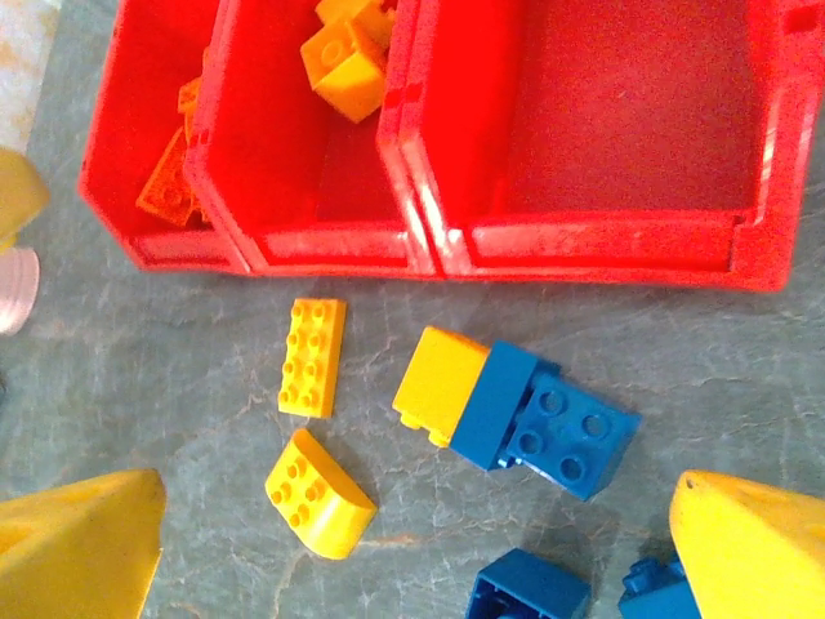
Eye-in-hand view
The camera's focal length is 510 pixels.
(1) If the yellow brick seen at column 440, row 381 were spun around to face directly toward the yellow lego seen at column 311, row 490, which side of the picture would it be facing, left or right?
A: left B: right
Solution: A: left
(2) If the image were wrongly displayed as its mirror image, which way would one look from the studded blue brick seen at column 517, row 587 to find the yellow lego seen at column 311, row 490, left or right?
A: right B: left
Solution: A: right
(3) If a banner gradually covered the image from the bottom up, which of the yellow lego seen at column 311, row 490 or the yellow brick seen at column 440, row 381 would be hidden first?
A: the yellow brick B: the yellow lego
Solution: B: the yellow lego
